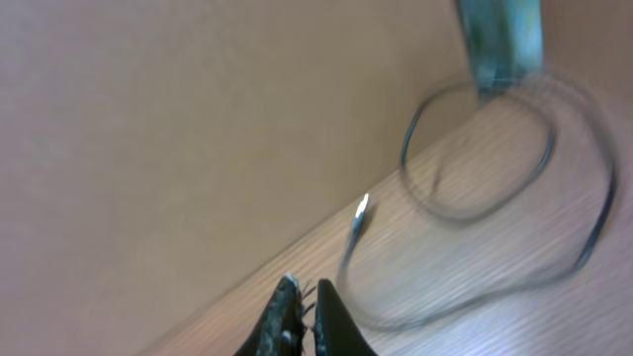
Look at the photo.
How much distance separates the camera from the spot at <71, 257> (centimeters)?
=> Around 31.4 cm
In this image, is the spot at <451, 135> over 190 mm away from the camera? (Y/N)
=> Y
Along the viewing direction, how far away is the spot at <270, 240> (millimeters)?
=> Around 412 mm
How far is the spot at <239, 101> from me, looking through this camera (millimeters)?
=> Around 258 mm
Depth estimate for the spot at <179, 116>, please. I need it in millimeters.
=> Around 248 mm
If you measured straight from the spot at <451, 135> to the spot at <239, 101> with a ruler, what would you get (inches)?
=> Around 9.3 in
